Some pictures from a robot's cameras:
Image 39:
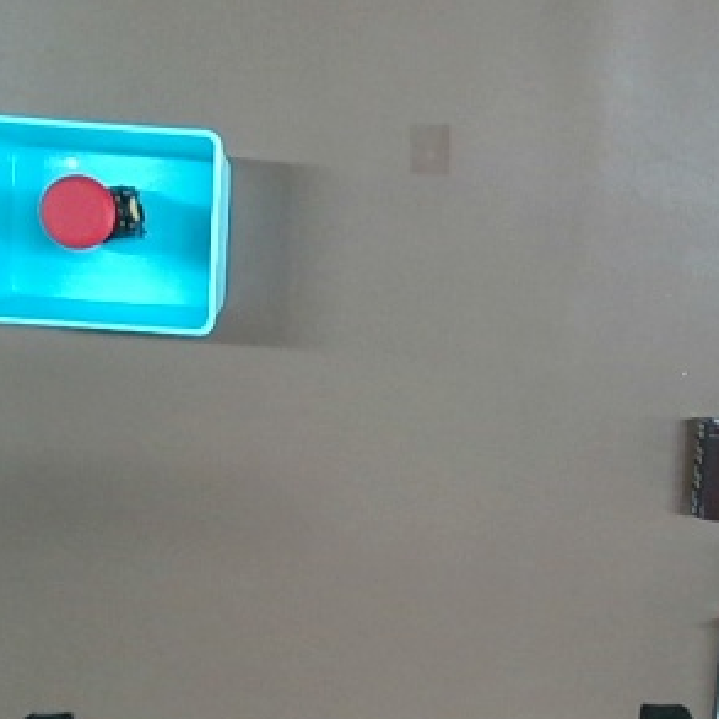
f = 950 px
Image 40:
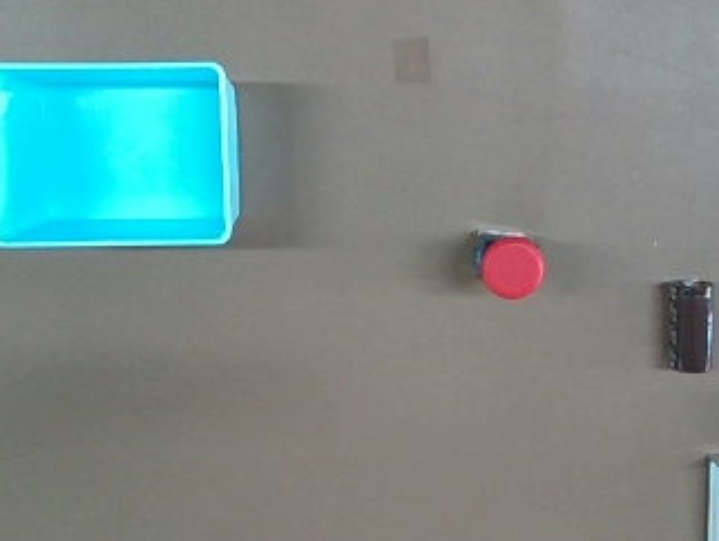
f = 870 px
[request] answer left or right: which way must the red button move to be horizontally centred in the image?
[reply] left
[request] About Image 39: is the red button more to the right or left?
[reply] left
